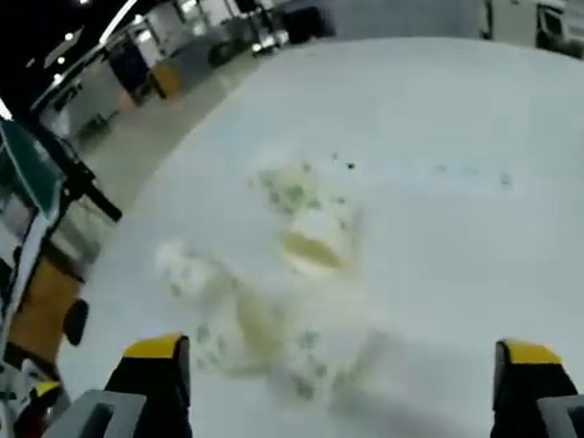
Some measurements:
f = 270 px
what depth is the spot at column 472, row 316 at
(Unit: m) 0.185 meters
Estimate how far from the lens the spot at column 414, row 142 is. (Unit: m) 0.338 meters
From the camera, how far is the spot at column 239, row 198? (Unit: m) 0.405 meters
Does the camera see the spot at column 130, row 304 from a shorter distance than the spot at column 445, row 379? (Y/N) N
